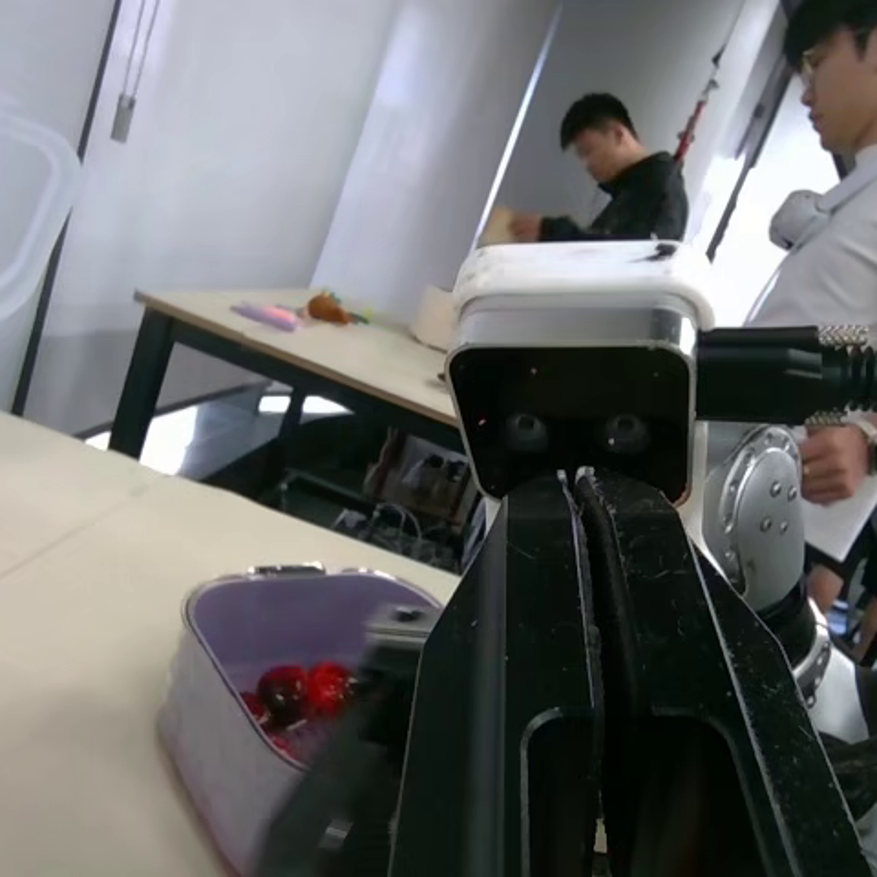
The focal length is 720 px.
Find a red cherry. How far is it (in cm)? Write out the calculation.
Location: (327, 684)
Edge pixels: (328, 662), (328, 717)
Apparent size = 717 − 662 = 55 px
Actual size ≈ 2.7 cm
Depth = focal length × actual size ÷ apparent size = 720 × 2.7 ÷ 55 = 35.3 cm
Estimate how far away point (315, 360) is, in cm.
114.5
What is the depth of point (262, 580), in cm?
39.3
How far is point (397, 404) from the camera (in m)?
1.146
